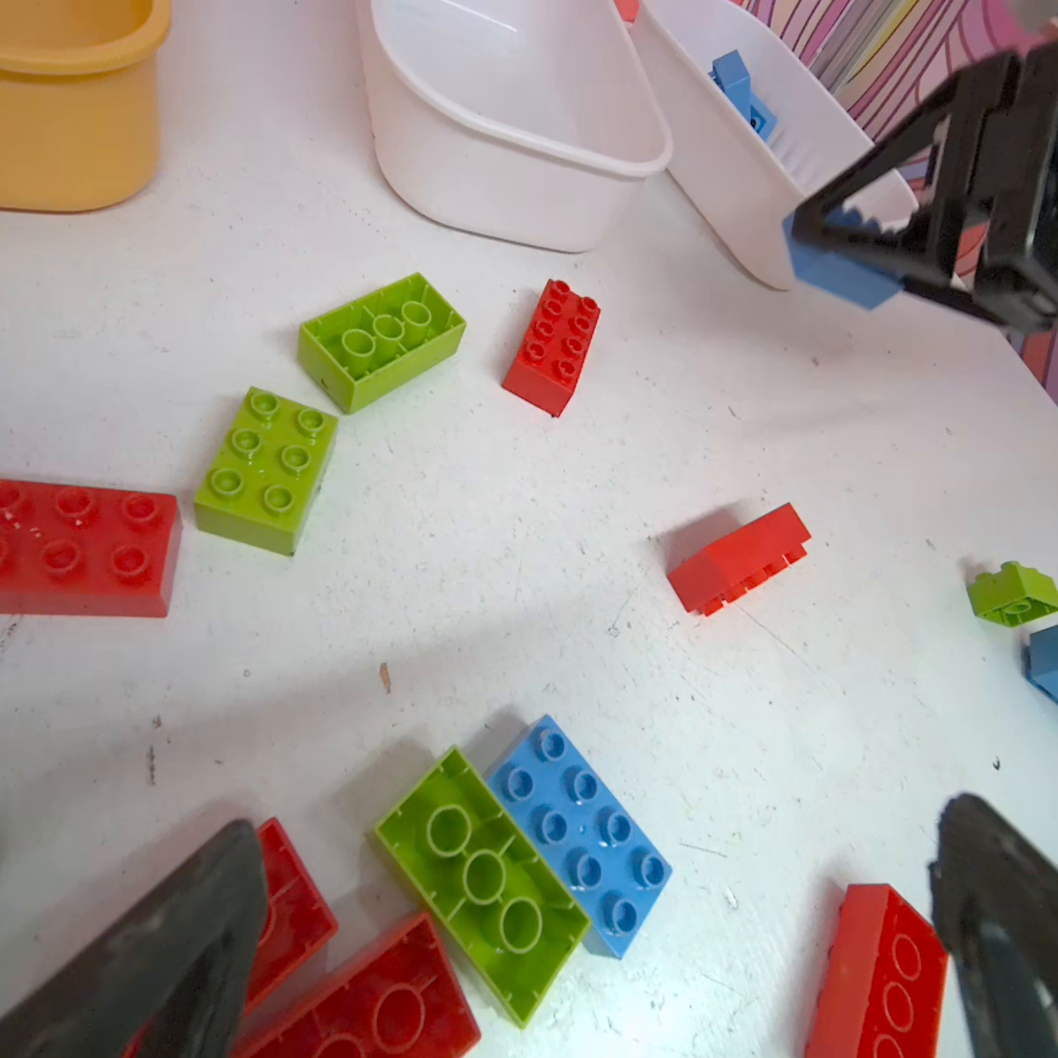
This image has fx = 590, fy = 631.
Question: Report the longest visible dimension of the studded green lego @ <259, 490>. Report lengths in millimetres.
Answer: 51 millimeters.

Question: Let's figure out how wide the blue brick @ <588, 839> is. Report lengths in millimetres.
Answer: 28 millimeters.

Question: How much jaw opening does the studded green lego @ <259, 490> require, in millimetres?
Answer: 34 millimeters.

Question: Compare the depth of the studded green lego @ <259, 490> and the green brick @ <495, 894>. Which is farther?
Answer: The studded green lego.

